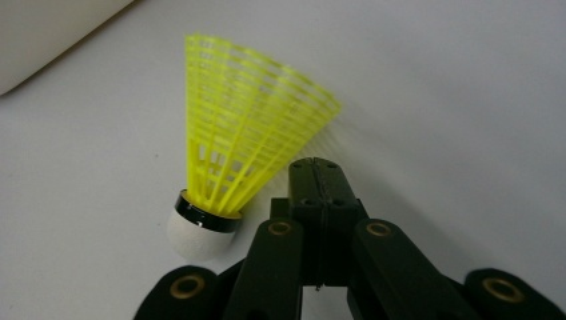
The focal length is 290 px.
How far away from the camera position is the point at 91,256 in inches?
5.50

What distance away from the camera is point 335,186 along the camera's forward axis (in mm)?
84

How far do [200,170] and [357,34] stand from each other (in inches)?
4.23

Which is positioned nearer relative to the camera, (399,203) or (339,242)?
(339,242)

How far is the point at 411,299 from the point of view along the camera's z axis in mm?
49

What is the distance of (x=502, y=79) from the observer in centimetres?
12.2

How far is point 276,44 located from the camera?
16.2 centimetres

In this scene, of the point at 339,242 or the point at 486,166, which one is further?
the point at 486,166

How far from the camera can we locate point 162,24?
19.5 centimetres

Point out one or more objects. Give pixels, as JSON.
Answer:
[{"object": "shuttlecock", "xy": [247, 140]}]

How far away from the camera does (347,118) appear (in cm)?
13.4

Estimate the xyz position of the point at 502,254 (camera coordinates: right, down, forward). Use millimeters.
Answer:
(76, 32, 99)

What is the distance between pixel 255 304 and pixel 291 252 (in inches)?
0.61

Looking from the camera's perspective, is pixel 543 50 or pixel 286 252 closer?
pixel 286 252

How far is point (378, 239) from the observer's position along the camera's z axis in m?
0.066

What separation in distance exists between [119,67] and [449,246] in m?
0.210

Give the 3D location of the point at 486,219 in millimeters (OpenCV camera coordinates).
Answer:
(74, 21, 104)

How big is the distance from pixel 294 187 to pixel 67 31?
20.5 cm
